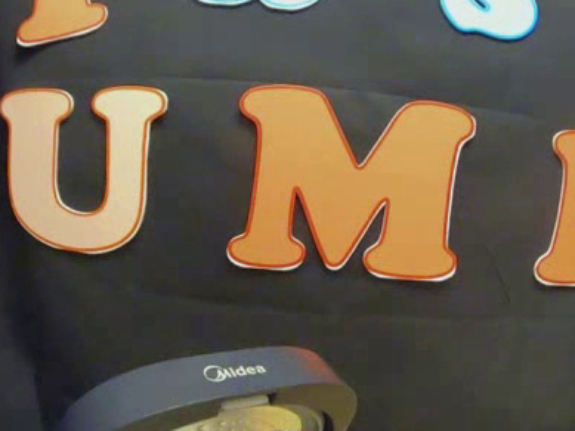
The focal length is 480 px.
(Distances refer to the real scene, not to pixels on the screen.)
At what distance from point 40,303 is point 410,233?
2.203 feet

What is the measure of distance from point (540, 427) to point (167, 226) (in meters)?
0.835

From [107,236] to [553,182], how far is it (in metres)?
0.757

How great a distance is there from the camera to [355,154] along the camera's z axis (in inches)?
27.73

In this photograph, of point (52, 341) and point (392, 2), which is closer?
point (392, 2)

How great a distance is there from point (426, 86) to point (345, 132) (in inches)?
6.27

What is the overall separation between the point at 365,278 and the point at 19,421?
817 mm

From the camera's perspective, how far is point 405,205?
0.714 meters

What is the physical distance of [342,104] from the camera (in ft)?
2.277

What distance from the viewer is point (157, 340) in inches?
29.58

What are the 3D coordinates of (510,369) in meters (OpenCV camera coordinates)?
(0.409, 0.312, 0.749)

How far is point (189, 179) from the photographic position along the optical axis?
709 mm

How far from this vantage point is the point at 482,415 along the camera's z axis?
0.756 m

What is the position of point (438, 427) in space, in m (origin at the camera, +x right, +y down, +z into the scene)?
(0.281, 0.438, 0.757)

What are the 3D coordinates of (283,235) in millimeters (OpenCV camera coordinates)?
(-7, 34, 716)

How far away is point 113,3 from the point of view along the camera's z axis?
68.0cm

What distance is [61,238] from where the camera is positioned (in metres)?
0.738

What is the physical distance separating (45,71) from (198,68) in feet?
0.901

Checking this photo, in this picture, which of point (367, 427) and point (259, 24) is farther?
point (367, 427)

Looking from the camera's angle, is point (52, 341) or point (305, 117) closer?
point (305, 117)

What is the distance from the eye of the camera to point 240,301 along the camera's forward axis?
0.735 m
